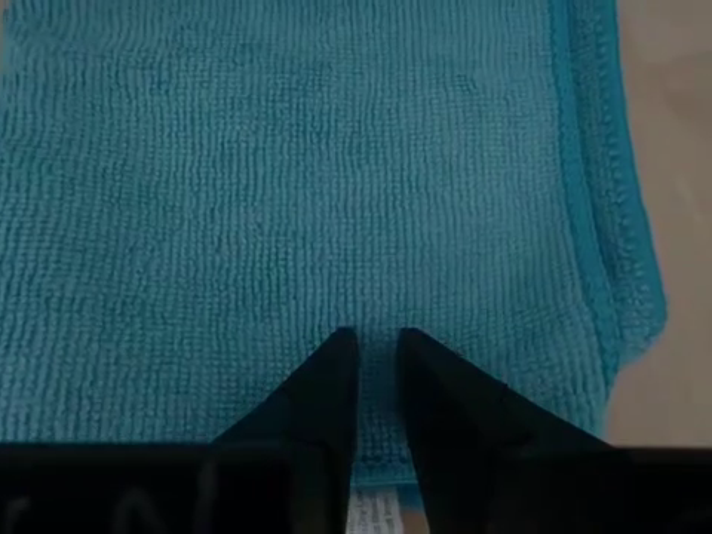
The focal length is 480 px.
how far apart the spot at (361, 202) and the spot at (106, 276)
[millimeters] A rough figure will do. I'd say 61 millimetres.
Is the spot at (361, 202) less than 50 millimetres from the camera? No.
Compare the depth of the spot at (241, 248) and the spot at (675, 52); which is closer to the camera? The spot at (241, 248) is closest.
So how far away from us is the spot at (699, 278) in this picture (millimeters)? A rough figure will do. Looks like 124 millimetres.
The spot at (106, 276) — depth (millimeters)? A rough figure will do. 106 millimetres from the camera.
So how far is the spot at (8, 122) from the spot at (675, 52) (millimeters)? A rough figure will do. About 176 millimetres.
